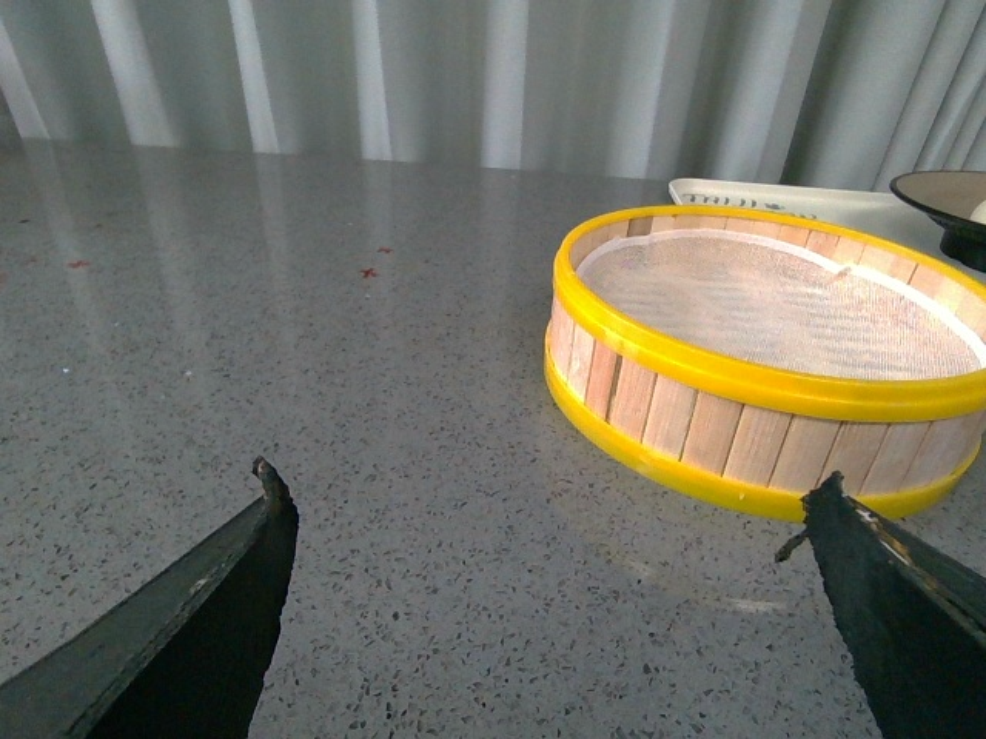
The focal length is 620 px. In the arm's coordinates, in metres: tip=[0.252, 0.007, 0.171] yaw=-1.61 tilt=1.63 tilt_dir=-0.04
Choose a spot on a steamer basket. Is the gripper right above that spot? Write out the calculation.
Steamer basket: pixel (741, 434)
Where the gripper would land: below the picture
Gap right in the picture ≈ 0.090 m
Gap up in the picture ≈ 0.124 m
Picture right, in the arm's axes = (cos(yaw), sin(yaw)) = (cos(-1.61), sin(-1.61)) = (-0.039, -0.999)
Picture up, in the arm's axes = (-sin(yaw), cos(yaw)) = (0.999, -0.039)
Move = gap right × picture right + gap up × picture up = 0.090 × (-0.039, -0.999) + 0.124 × (0.999, -0.039) = (0.120, -0.095) m
New position = tip + move = (0.252, 0.007) + (0.120, -0.095) = (0.372, -0.088) m
Distance to move = √(0.120² + (-0.095)²) = 0.153 m
Lined up (within 0.02 m)? 0.153 ≥ 0.02, so no
